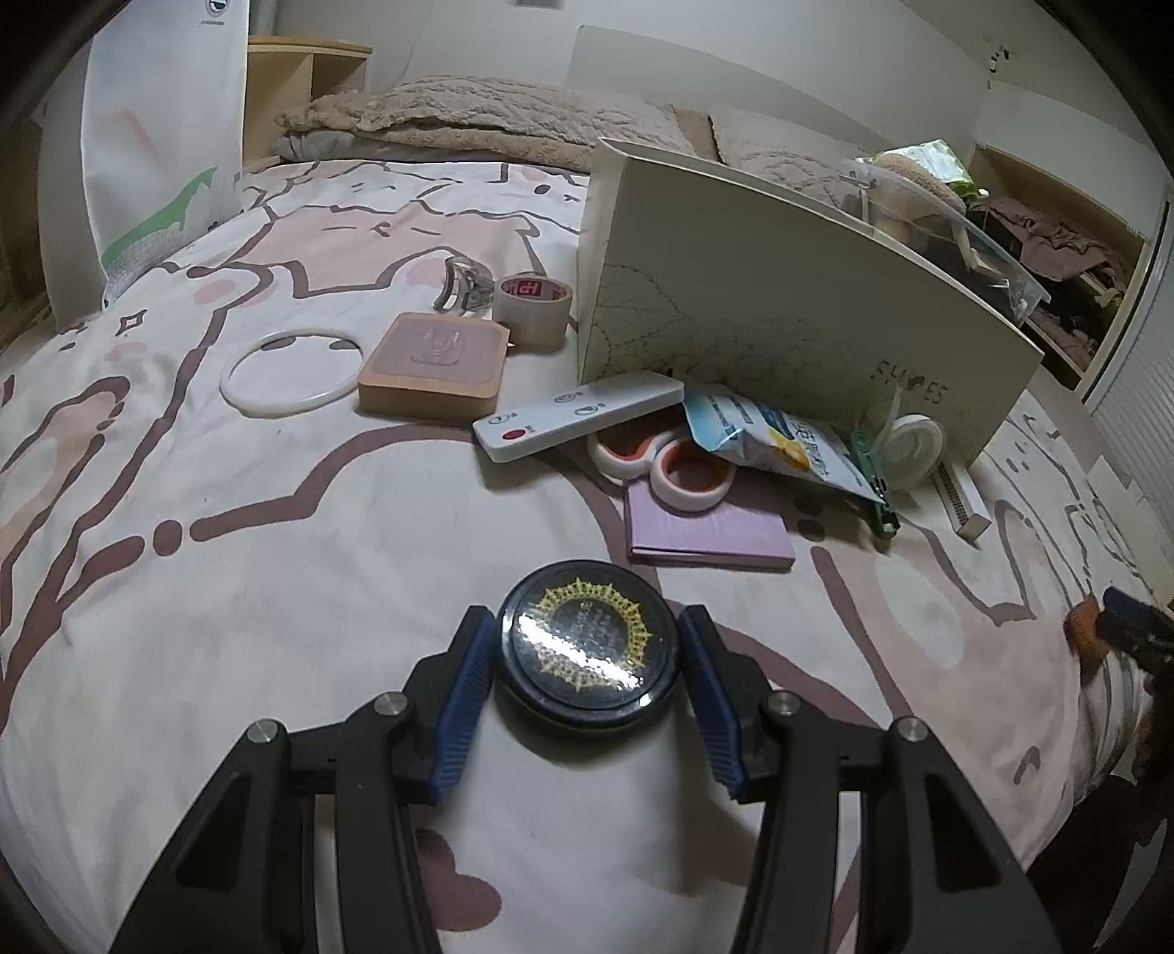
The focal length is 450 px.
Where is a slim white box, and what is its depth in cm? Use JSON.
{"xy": [962, 500], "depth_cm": 19.7}
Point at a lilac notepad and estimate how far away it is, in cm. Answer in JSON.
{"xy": [708, 531], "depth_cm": 15.9}
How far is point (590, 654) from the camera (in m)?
0.103
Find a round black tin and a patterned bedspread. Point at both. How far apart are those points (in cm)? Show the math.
Round black tin: at (585, 652), depth ≈ 10.4 cm
Patterned bedspread: at (219, 551), depth ≈ 11.2 cm
Offset across the image ≈ 12.1 cm
Depth offset = 11.2 - 10.4 = 0.8 cm
Total distance = sqrt(offset across the image^2 + depth offset^2) = sqrt(12.1^2 + 0.8^2) = 12.1 cm
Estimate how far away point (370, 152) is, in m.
0.580
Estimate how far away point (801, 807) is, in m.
0.050
